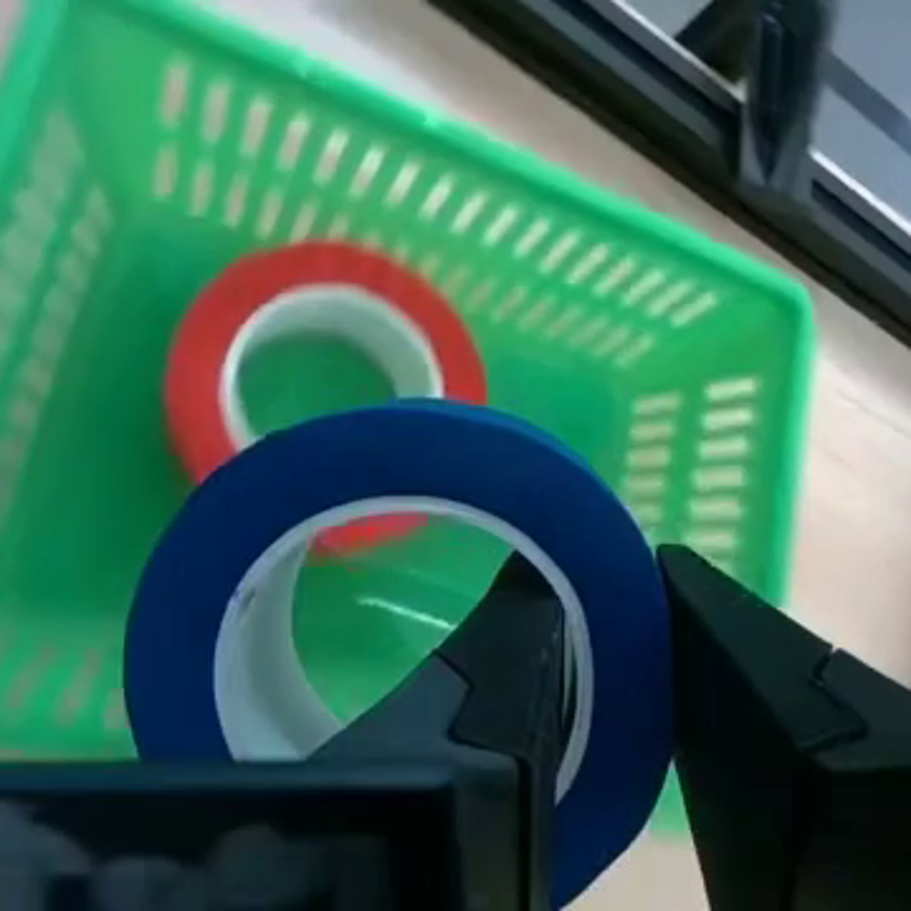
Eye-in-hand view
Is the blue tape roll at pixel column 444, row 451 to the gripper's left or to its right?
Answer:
left
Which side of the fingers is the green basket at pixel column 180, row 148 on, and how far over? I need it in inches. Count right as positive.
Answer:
-3.1
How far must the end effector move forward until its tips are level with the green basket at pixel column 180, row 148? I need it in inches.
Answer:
2.6
